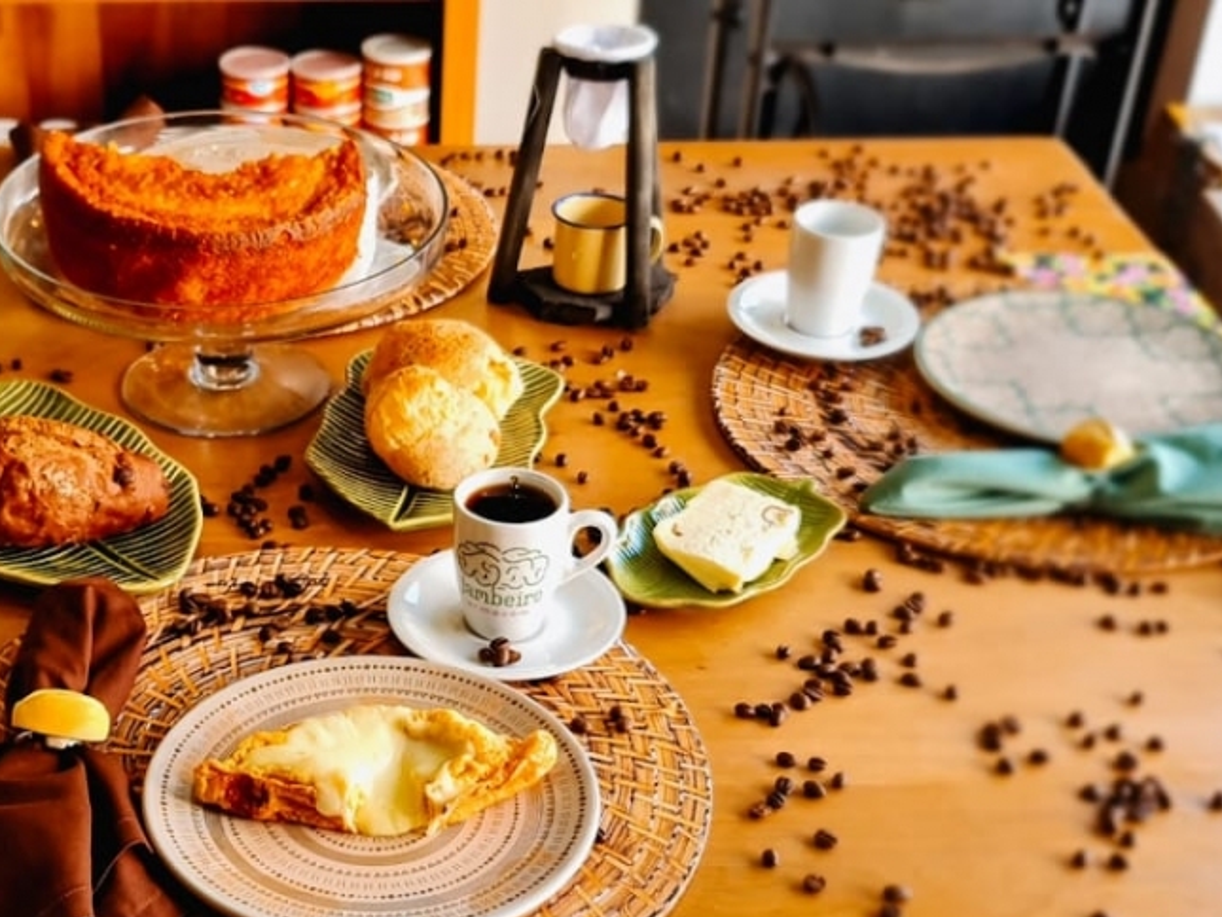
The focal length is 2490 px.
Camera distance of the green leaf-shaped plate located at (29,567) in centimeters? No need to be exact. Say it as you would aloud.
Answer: One hundred thirty-seven centimetres
